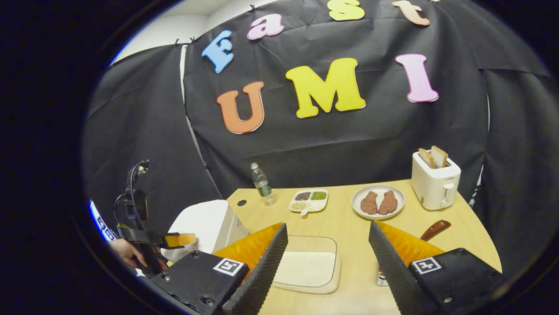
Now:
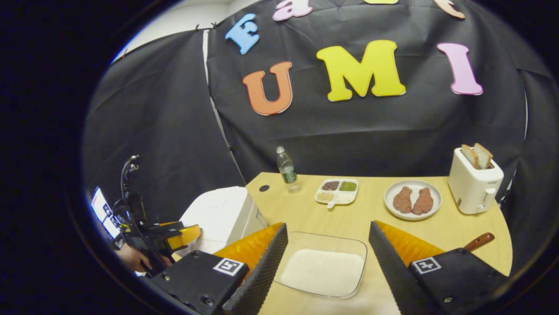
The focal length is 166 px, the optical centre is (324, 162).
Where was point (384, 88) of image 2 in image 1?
[346, 104]
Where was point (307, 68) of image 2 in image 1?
[277, 88]
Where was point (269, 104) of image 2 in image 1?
[242, 123]
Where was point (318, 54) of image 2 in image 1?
[287, 74]
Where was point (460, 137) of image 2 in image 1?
[420, 142]
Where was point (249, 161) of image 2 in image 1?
[226, 178]
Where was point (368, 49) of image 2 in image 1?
[331, 68]
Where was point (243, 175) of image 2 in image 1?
[221, 192]
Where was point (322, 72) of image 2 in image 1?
[291, 91]
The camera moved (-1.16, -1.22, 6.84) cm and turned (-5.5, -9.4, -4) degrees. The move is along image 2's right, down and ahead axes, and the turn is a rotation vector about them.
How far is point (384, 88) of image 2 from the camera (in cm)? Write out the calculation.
Match in image 1: (346, 104)
Lens distortion: too large to triangulate
Estimated depth ≈ 63.2 cm
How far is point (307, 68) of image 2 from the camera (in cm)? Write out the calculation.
Match in image 1: (277, 88)
Lens distortion: too large to triangulate
Estimated depth ≈ 68.8 cm
